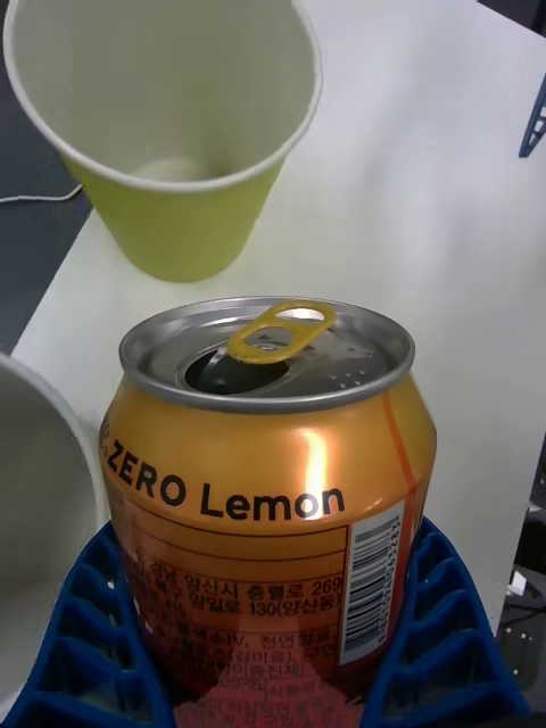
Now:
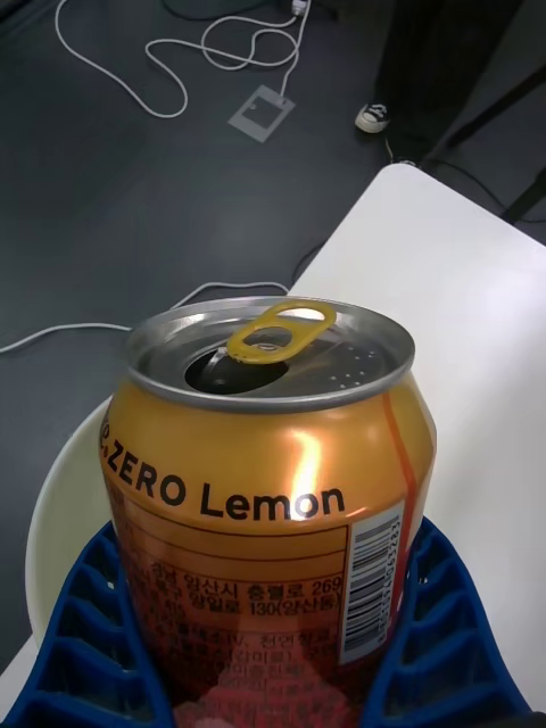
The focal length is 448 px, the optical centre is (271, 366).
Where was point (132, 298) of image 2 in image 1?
[45, 168]
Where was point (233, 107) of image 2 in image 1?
out of view
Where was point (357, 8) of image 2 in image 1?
out of view
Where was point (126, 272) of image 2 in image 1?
[32, 143]
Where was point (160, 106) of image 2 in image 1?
out of view
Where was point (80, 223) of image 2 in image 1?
out of view
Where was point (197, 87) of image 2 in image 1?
out of view
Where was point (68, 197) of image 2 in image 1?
out of view
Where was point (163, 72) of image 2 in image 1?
out of view
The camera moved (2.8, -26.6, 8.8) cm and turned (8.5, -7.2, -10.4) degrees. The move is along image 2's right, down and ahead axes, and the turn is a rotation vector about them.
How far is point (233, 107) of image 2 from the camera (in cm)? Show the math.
In image 1: out of view, so can't triangulate
Estimated depth ≈ 166.2 cm
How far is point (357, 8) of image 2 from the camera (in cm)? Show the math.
In image 1: out of view, so can't triangulate
Estimated depth ≈ 190.2 cm
